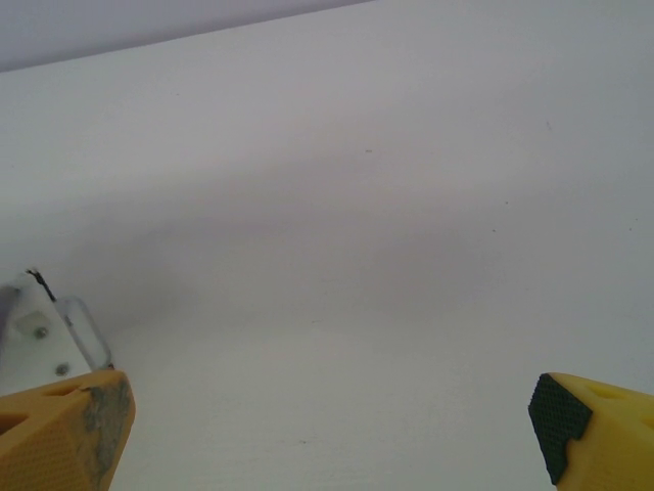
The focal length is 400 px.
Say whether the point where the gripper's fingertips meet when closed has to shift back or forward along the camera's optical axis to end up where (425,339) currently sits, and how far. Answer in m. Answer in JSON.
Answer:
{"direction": "forward", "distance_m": 0.183}

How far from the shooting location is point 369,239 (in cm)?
32.1

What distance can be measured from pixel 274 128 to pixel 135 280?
0.193m

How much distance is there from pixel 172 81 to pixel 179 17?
100mm

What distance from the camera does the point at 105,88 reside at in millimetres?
478

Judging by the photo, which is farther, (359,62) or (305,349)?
(359,62)

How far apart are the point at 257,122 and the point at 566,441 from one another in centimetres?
38.5

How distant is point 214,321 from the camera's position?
31.0cm

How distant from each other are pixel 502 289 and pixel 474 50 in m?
0.260

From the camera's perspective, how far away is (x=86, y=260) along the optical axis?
359 mm

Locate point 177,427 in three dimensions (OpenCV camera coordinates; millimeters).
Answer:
(-106, 127, 276)

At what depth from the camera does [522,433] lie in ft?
0.788

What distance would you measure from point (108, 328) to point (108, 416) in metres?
0.271

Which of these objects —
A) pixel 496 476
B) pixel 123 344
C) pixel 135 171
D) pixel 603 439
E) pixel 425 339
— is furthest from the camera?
pixel 135 171

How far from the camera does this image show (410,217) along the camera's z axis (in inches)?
12.74

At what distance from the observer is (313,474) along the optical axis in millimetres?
249

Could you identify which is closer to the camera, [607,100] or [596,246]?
[596,246]

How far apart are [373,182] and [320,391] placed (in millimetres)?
176

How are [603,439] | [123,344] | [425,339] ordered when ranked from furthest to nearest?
[123,344]
[425,339]
[603,439]

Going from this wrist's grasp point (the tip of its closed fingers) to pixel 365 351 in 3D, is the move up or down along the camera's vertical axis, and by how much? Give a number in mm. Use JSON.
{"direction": "down", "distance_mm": 39}

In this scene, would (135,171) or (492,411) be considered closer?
(492,411)

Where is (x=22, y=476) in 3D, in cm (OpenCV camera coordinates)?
(-5.0, 3.7, 6.4)

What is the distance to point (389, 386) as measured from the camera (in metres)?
0.266

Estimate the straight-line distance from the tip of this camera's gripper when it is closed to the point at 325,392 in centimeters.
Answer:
18.9

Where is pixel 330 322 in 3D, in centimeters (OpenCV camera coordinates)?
(0.1, 5.7, 29.4)

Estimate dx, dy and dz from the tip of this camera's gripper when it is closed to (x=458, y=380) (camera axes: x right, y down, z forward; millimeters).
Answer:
(84, 53, 167)

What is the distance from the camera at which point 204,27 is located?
507mm
